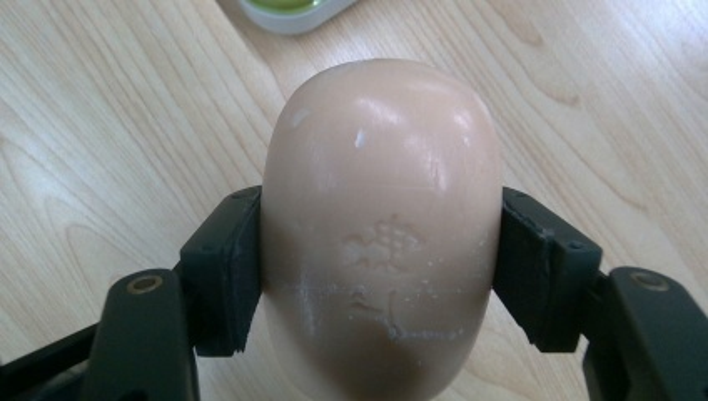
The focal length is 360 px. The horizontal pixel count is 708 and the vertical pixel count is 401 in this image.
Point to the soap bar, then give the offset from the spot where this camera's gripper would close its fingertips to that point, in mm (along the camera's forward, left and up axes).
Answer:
(379,208), offset (-38, 3, 5)

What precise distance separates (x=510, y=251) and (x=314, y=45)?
0.412ft

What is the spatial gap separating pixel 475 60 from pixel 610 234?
0.352 ft

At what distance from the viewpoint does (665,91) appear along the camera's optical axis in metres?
0.175

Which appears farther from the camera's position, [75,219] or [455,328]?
[75,219]

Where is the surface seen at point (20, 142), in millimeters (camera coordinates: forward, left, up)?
(157, 145, 25)

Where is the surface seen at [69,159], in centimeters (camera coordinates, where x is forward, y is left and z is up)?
(15.9, 12.5, 1.8)

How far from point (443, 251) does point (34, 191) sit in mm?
180

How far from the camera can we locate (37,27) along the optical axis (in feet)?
0.510

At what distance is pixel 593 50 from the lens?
0.172 m

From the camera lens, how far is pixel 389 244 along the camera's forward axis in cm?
7.6

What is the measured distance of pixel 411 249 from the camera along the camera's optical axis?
0.250 ft

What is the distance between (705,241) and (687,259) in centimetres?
1.3

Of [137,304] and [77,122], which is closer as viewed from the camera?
[137,304]

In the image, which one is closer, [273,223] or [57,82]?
[273,223]

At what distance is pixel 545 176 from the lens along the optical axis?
17.3cm

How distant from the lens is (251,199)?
0.089 metres

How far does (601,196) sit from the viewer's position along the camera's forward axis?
0.175 m
